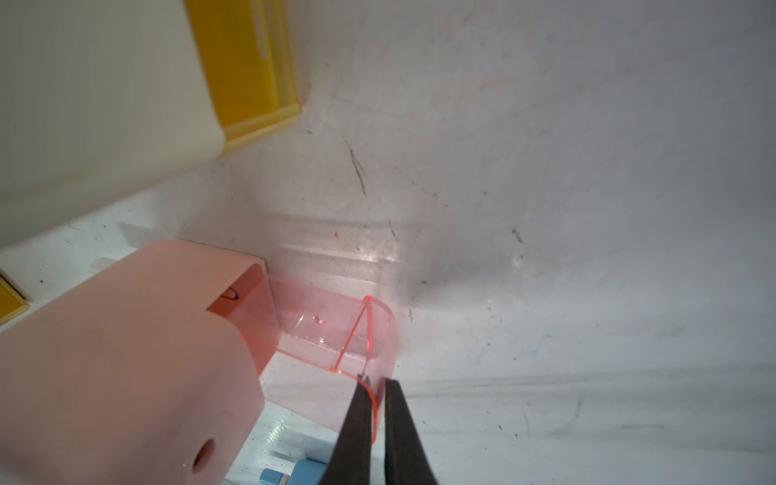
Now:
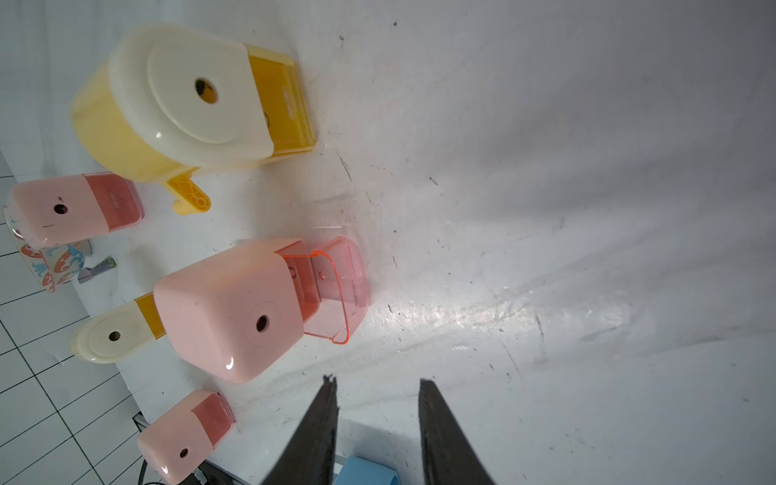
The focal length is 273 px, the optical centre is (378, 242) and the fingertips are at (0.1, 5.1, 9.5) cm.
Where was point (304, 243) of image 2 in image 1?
[263, 270]
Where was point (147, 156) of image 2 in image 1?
out of view
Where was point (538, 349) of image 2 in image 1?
[564, 425]
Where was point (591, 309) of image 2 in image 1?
[648, 408]
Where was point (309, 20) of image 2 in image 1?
out of view
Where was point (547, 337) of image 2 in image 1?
[580, 418]
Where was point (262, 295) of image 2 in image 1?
[205, 415]
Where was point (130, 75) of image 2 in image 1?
out of view
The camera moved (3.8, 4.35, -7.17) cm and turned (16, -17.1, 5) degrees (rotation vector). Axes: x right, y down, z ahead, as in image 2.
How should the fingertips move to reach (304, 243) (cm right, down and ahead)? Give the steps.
Same point in image 1: (263, 270)
Lens distortion: small
Corrected for the turn = (263, 270) rotated by (-16, 17.1, -5) degrees = (352, 353)
Disparity in y = 353 − 243 = 110 px
Pixels from centre = 353 − 242 = 111 px
Depth = (focal length × move down − pixels from centre × move ahead) ÷ disparity = (273 × 4.35 − 111 × (-7.17)) ÷ 110 = (1187.55 − (-795.87)) ÷ 110 = 1983.42 ÷ 110 = 18.0 cm
Right of the camera = (x − centre x) × depth ÷ focal length = (304 − 378) × 18.0 ÷ 273 = -4.9 cm
Down from the camera = (y − centre y) × depth ÷ focal length = (243 − 242) × 18.0 ÷ 273 = 0.1 cm
From the fingertips = (right, down, depth) − fingertips = (-4.9, 0.1, 18.0) − (0.1, 5.1, 9.5) = (-5.0, -5.0, 8.5) cm
Between the fingers? no
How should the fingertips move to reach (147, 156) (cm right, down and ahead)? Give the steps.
Same point in image 1: out of view, so can't triangulate
Depth by eye ≈ 11.3 cm
Right of the camera ≈ -9.6 cm
Down from the camera ≈ -3.4 cm
From the fingertips = (right, down, depth) − fingertips = (-9.6, -3.4, 11.3) − (0.1, 5.1, 9.5) = (-9.7, -8.5, 1.8) cm
Between the fingers? no
